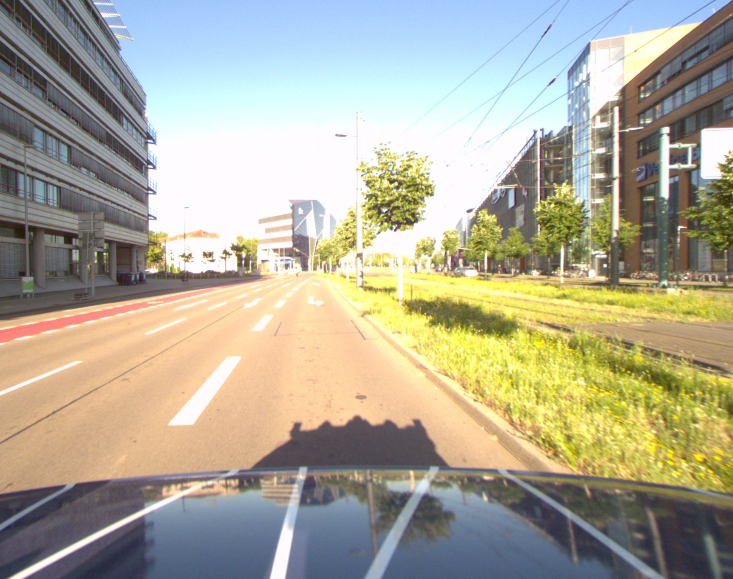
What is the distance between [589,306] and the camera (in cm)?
1732

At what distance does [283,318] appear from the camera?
500 inches

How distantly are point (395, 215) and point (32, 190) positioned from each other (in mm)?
22498

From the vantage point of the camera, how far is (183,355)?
720 cm

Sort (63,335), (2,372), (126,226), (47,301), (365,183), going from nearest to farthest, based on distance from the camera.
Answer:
1. (2,372)
2. (63,335)
3. (365,183)
4. (47,301)
5. (126,226)

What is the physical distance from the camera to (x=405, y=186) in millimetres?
12304

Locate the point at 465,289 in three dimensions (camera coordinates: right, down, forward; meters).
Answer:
(6.37, -0.02, 27.82)

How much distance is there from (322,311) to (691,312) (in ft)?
40.3

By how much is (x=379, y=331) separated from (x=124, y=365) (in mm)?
5466

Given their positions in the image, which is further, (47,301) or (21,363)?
(47,301)

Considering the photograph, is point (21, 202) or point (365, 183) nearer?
point (365, 183)

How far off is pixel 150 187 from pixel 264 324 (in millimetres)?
41227

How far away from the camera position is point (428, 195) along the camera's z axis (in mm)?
12874

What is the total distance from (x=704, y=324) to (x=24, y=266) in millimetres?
31612

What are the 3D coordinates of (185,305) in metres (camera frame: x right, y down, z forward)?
(-8.78, 0.79, 17.46)

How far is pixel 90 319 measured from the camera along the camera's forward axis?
12898 millimetres

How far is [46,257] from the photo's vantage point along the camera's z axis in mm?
23035

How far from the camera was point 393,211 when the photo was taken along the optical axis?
1241 centimetres

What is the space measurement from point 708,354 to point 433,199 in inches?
297

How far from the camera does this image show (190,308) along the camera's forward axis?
16.3 metres

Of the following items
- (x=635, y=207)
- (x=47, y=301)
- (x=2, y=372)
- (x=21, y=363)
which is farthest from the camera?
(x=635, y=207)

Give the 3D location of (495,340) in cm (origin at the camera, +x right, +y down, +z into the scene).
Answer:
(242, 99, 823)

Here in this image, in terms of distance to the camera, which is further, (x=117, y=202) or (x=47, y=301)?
(x=117, y=202)
